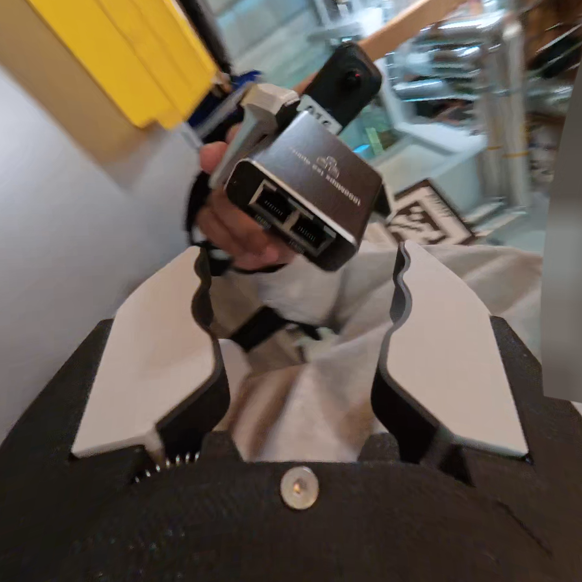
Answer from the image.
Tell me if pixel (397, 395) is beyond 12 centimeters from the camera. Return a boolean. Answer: False
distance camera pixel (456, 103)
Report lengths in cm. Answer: 354.7 centimeters
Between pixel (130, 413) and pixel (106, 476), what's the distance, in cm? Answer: 1.2 centimeters
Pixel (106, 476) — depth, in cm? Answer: 5.9 centimeters
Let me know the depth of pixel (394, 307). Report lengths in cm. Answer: 10.7 centimeters
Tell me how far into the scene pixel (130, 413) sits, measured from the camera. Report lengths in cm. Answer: 6.8 centimeters
